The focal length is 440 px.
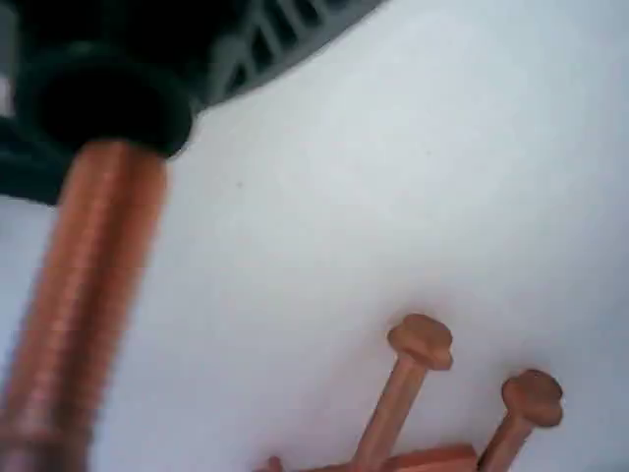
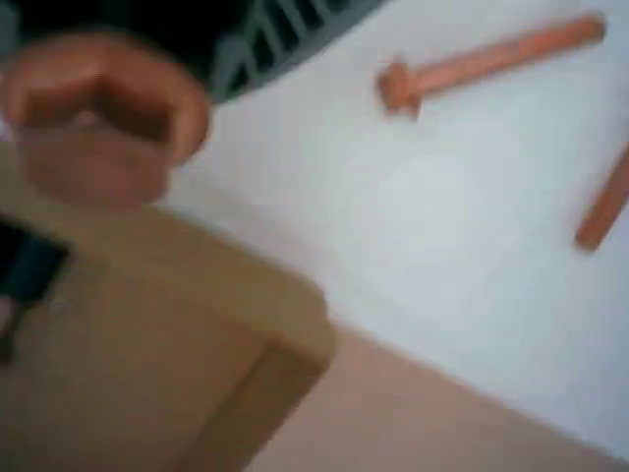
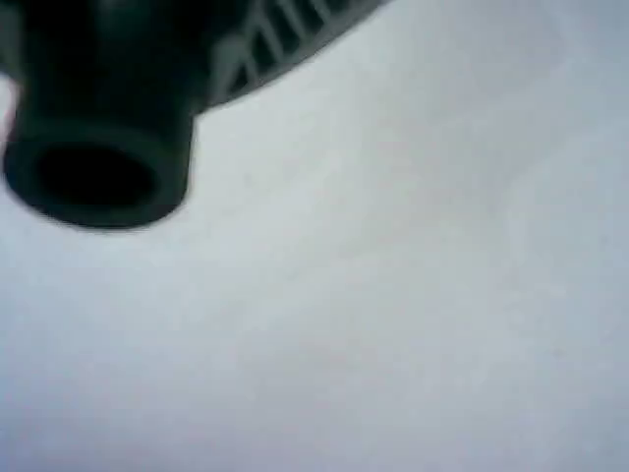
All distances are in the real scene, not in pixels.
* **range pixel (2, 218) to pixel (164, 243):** 3 inches
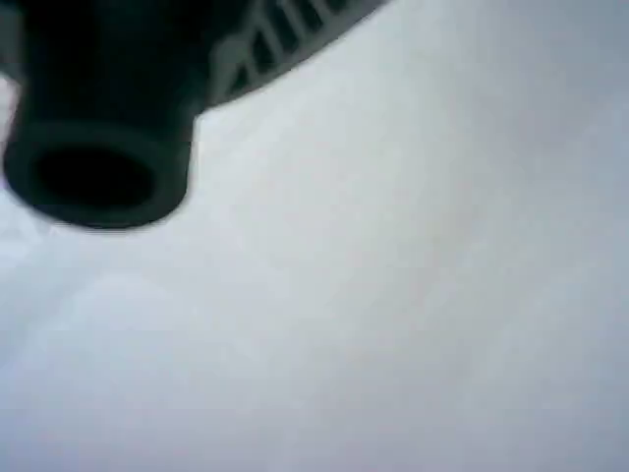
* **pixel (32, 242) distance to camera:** 8 inches
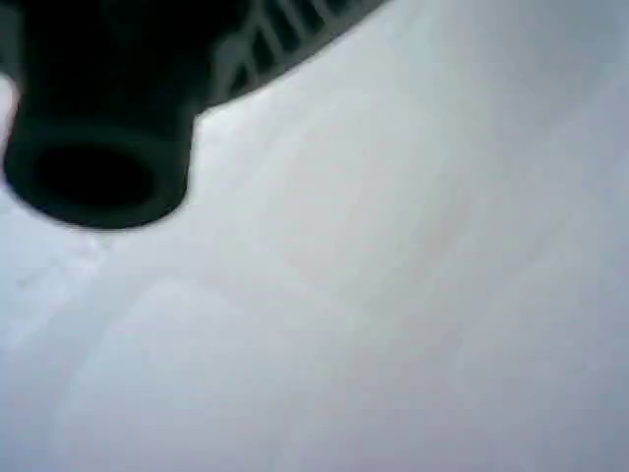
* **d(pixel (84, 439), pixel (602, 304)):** 13 inches
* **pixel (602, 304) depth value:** 11 inches
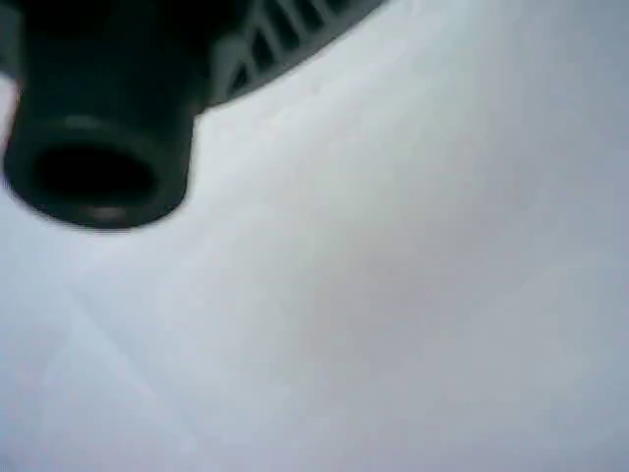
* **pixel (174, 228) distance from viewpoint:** 11 inches
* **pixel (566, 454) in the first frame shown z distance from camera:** 7 inches
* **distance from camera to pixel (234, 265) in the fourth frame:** 9 inches
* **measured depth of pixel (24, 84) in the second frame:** 2 inches
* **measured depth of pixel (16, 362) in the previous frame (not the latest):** 10 inches
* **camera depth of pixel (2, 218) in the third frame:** 8 inches
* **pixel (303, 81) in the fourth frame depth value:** 8 inches
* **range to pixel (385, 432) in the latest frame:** 11 inches
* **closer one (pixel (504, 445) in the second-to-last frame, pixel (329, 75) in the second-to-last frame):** Pixel (329, 75) in the second-to-last frame
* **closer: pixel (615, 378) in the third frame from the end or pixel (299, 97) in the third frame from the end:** Pixel (299, 97) in the third frame from the end
